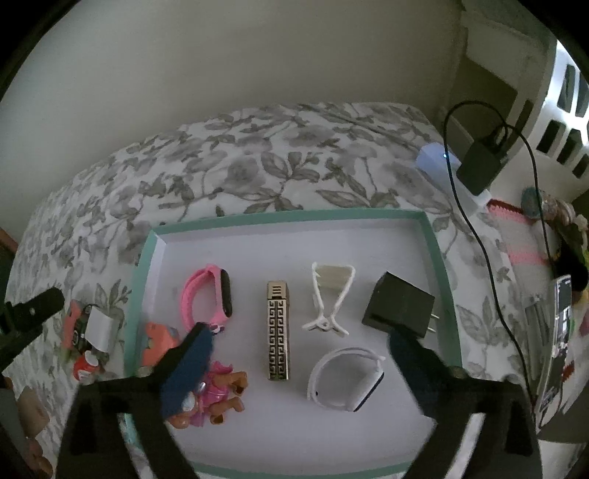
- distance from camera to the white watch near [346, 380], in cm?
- About 16.5 centimetres.
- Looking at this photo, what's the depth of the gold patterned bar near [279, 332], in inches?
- About 6.6 inches.
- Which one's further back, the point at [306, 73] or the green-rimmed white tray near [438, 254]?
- The point at [306, 73].
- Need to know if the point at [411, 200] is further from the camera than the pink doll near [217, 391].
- Yes.
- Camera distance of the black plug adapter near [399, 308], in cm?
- About 16.1 centimetres.
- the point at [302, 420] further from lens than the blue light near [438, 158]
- No.
